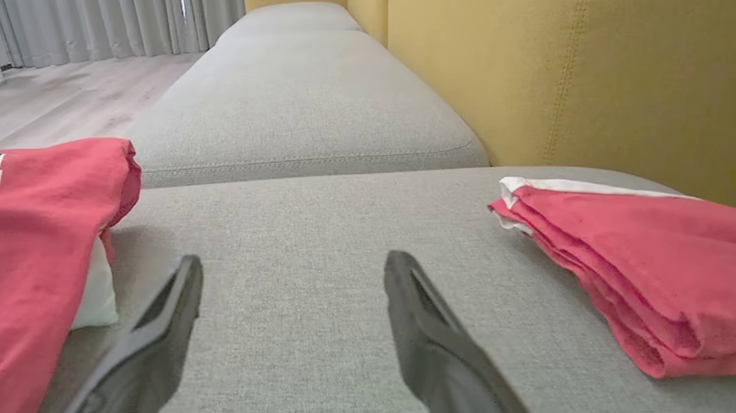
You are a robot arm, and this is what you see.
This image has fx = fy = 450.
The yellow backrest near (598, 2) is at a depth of 20.7 inches.
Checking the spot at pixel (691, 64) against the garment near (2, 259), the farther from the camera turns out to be the spot at pixel (691, 64).
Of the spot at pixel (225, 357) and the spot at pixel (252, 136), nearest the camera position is the spot at pixel (225, 357).
